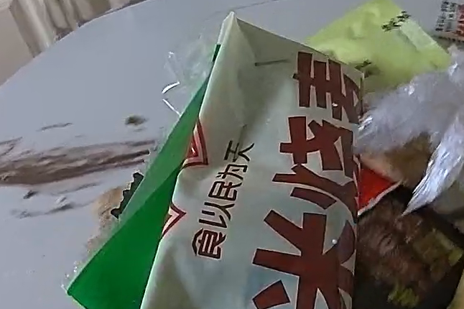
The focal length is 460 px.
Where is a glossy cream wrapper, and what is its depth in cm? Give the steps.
Pixel: (245, 277)
Edge pixels: (155, 250), (353, 278)
Apparent size = sqrt((353 - 155)**2 + (278 - 250)**2) = 200 px
Real size ~ 5.0 cm
Depth = focal length * real size / apparent size = 460 * 5.0 / 200 = 11.5 cm
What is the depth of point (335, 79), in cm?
14.9
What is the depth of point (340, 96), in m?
0.15
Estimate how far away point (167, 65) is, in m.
0.26
